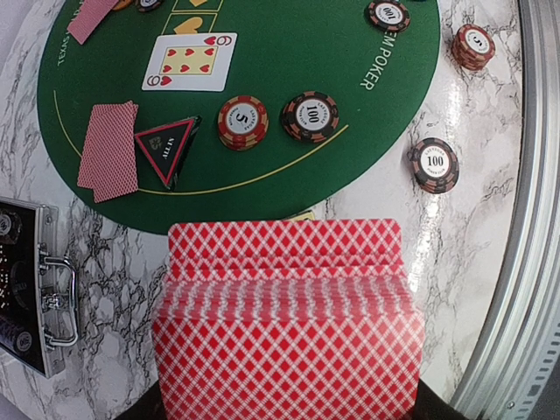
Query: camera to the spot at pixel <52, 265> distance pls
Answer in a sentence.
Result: From the viewpoint of this photo, the spot at pixel <52, 265> is 241 mm away.
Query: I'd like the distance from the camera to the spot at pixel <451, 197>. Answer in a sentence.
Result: The estimated depth of the spot at pixel <451, 197> from the camera is 224 mm.
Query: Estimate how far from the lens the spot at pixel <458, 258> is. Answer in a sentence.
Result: The spot at pixel <458, 258> is at a depth of 224 mm.
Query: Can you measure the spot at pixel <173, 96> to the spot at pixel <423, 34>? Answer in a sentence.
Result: The vector from the spot at pixel <173, 96> to the spot at pixel <423, 34> has a length of 242 mm.
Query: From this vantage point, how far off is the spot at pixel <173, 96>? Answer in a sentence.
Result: From where the picture was taken, the spot at pixel <173, 96> is about 245 mm away.
